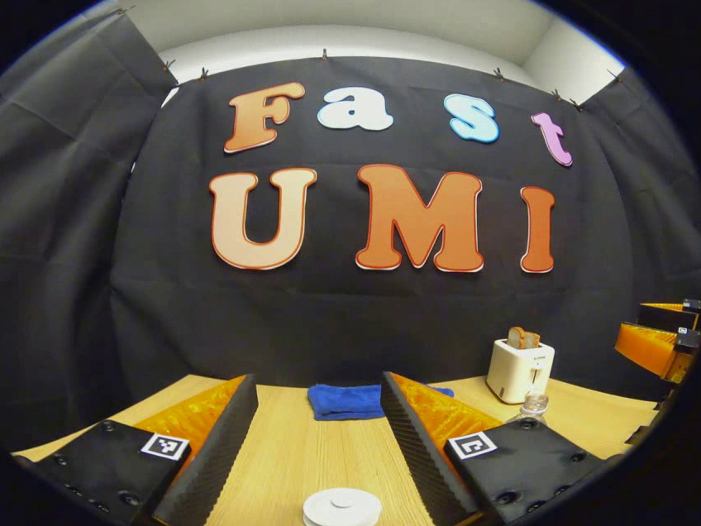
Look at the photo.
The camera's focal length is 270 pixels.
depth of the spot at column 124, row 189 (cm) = 56.6
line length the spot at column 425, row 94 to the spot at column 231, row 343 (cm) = 115.0
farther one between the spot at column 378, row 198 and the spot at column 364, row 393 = spot at column 378, row 198
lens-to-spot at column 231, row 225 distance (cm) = 69.0
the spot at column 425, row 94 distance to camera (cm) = 76.0
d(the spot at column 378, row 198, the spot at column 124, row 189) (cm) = 78.1
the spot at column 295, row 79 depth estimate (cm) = 75.8
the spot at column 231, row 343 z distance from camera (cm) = 66.7
